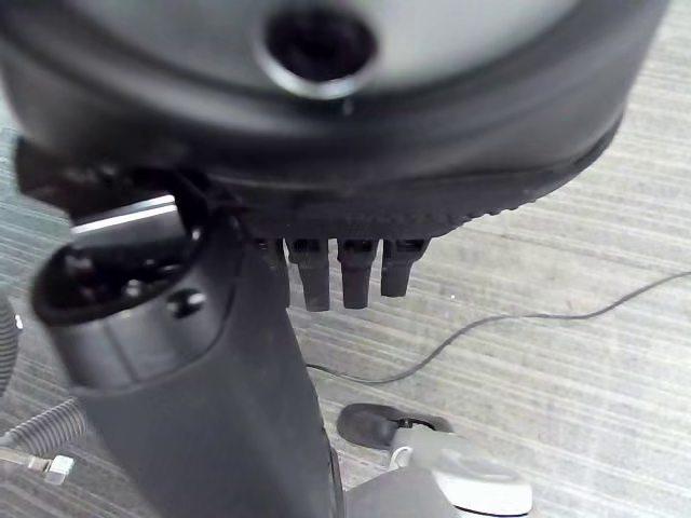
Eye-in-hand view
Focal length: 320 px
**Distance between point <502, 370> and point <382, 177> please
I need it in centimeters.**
58.4 centimetres

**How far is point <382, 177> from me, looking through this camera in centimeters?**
6.1 centimetres

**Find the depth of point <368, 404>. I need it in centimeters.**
55.7 centimetres

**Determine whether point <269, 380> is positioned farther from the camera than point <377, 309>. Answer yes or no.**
no

